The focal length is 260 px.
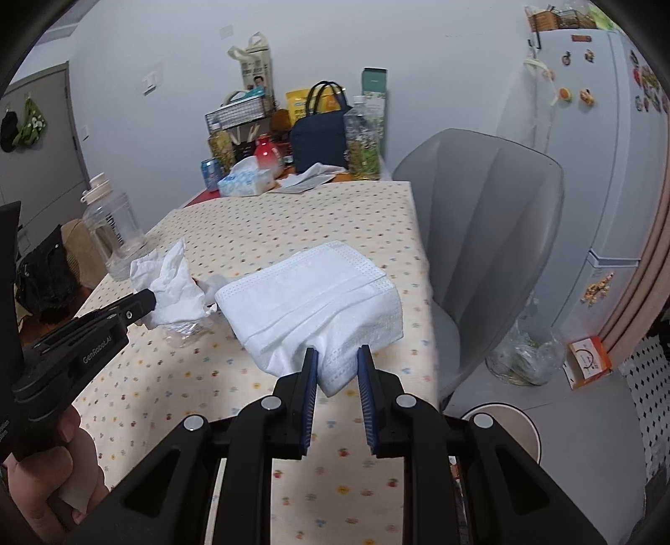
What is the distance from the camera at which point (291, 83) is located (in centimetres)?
79.0

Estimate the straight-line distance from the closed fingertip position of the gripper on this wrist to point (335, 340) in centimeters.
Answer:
0.9

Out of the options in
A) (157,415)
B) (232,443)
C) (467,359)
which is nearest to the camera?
(232,443)

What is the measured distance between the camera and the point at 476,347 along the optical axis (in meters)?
0.487

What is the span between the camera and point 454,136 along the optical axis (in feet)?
1.750

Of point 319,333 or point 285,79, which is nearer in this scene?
point 319,333

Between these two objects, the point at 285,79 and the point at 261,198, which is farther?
the point at 285,79

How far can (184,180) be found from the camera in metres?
1.077

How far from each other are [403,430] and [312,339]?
0.076 meters

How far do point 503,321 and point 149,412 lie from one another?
0.564m

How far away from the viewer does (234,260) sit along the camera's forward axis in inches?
15.90

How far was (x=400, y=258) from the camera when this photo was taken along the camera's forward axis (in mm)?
358

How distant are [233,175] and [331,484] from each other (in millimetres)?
716

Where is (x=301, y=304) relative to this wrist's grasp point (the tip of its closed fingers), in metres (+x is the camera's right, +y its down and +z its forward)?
(-0.020, -0.027, 0.017)

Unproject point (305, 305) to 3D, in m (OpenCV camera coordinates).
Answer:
(-0.017, 0.010, 0.146)

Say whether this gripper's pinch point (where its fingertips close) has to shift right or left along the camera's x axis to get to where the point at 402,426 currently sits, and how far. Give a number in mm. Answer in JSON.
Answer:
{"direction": "right", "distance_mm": 20}

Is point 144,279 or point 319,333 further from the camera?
point 144,279

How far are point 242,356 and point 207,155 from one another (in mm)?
1128

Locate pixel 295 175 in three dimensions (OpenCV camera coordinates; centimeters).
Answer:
(-11.7, -33.7, 71.8)

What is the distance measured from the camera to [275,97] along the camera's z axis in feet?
2.726

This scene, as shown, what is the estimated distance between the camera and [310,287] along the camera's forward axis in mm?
154

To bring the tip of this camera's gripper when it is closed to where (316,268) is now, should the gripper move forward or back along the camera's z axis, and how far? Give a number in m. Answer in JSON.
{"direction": "forward", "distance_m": 0.033}

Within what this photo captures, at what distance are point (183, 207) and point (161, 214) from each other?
0.731m

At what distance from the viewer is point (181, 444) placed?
0.052 metres

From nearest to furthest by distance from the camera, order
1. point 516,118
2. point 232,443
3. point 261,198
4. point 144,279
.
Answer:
point 232,443 → point 144,279 → point 261,198 → point 516,118

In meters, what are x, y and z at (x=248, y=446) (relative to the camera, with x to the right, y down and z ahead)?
(-0.023, 0.042, 0.056)

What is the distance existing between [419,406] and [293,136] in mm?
778
